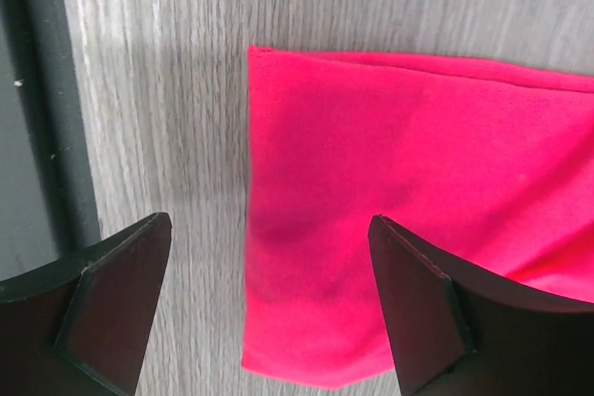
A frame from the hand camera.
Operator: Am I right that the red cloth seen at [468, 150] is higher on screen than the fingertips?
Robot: Yes.
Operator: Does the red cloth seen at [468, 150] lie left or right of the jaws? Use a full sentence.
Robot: The lateral correction needed for the red cloth seen at [468, 150] is to the right.
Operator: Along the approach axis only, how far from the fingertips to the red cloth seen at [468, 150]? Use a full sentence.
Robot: The along-axis distance from the fingertips to the red cloth seen at [468, 150] works out to 29 millimeters.
